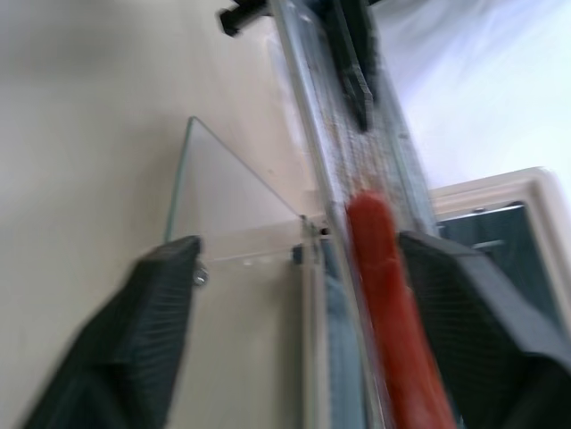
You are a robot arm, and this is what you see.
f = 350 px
Q: What's the depth of the sausage near <384, 296> in this frame? Tell me briefly.
A: The sausage near <384, 296> sits about 9.5 cm away.
Q: Which of the point at <306, 257> and the point at <566, 216> is the camera farther from? Tell me briefly.
A: The point at <306, 257> is the more distant one.
Q: I want to know how far the point at <323, 351> is from the camera. Tell me briefly.
A: Looks like 25.5 cm.
Q: What's the spatial distance between the sausage near <384, 296> and the point at <282, 174>? Tell me briefly.
A: ~30.7 cm
Q: Is the point at <391, 359> farther from the camera than the point at <282, 174>, or is it the other way around? Tell me briefly.
A: That would be the point at <282, 174>.
Q: Work out how far the point at <493, 277> is from the camera's viewpoint. Tell me briefly.
A: 6.7 cm, roughly.
